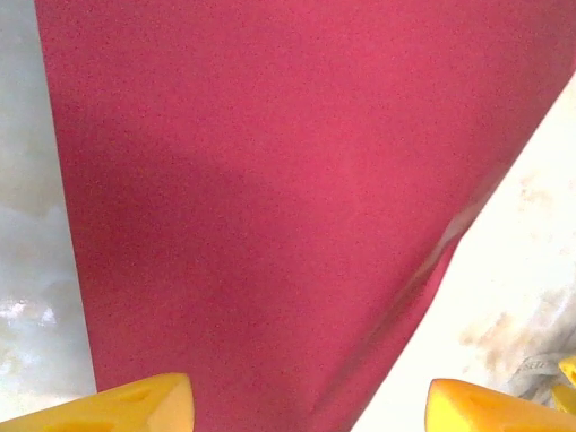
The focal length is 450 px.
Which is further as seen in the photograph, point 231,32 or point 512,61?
point 512,61

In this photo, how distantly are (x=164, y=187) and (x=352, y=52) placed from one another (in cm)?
8.3

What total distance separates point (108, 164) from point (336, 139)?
8.5cm

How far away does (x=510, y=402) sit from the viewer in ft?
0.248

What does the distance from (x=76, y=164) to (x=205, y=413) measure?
0.122m

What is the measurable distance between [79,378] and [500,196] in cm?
26.9

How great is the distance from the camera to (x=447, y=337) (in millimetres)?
325

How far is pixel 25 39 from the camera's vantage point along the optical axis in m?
0.132

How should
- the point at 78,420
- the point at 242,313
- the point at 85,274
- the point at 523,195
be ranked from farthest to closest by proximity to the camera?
the point at 523,195
the point at 242,313
the point at 85,274
the point at 78,420

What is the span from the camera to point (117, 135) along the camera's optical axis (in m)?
0.146

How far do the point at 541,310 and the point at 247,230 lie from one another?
0.354m

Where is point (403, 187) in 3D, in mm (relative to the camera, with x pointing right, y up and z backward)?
(52, 13, -200)

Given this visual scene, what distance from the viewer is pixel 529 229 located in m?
0.336

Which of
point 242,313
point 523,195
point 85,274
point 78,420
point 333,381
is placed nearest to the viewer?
point 78,420

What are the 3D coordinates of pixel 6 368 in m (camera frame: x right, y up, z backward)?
(-0.101, -0.054, -0.160)

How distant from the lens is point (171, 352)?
18.1 centimetres

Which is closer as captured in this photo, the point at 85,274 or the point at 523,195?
the point at 85,274

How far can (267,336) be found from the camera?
7.85 inches

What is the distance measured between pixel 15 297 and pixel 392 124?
0.154 m

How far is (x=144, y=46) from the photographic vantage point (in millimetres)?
140

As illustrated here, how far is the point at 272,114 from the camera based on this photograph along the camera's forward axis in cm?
16.3

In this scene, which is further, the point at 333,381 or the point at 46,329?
the point at 333,381

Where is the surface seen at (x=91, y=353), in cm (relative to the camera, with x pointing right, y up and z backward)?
(-7.7, -5.4, -17.5)
